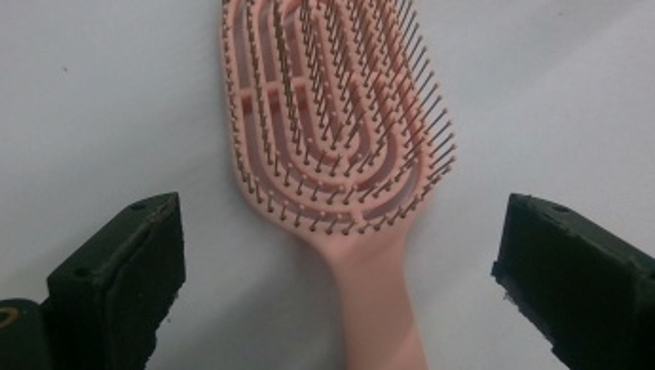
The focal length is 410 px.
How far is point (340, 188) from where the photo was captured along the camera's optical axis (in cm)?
13.2

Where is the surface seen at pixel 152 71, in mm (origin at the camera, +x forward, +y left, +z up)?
(155, 68, 44)

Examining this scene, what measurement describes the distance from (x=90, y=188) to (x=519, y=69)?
173mm

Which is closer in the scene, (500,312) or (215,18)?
(500,312)

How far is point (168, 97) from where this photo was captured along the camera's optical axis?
6.00 inches

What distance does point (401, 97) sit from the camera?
0.153m

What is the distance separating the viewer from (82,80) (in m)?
0.151

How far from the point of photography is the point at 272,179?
0.134m

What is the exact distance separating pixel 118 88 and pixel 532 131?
0.527 ft

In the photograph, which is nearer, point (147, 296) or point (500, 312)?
point (147, 296)

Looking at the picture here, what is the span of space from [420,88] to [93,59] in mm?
128

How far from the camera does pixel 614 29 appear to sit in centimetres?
18.7

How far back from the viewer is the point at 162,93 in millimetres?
153

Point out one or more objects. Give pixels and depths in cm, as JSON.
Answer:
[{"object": "hairbrush", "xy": [335, 133], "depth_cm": 14.3}]

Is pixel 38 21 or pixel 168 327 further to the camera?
pixel 38 21

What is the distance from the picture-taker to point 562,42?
0.181 metres

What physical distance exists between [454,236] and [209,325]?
89mm

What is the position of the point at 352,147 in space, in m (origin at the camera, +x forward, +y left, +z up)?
(0.141, -0.008, 0.013)
